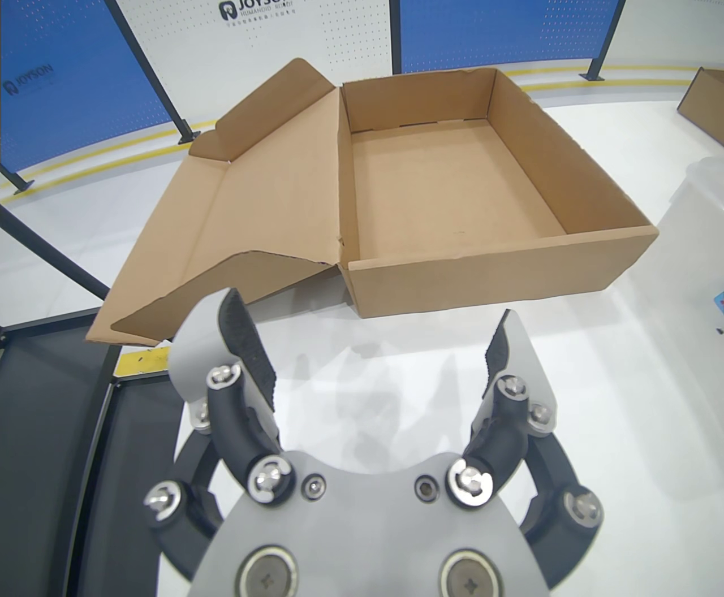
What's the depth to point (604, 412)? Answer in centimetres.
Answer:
About 17.1 cm from the camera.
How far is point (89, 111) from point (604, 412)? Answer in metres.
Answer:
Just about 2.355 m.
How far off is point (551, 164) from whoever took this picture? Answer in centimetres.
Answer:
Depth: 26.2 cm.
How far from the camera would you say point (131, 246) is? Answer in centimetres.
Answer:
It's roughly 103.3 cm from the lens.
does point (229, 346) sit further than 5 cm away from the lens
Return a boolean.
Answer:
true
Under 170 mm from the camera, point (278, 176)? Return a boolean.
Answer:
false
